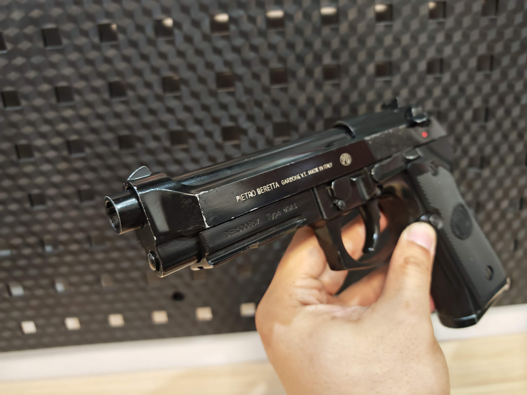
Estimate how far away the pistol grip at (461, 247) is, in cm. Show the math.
Opposite edges: (427, 166), (478, 319)
True size ≈ 10.0 cm
Size in pixels = sqrt((478 - 427)^2 + (319 - 166)^2) = 161 px
Focal length ≈ 370 px
Distance from the camera = focal length * true size / size in pixels = 370 * 10.0 / 161 = 23.0 cm
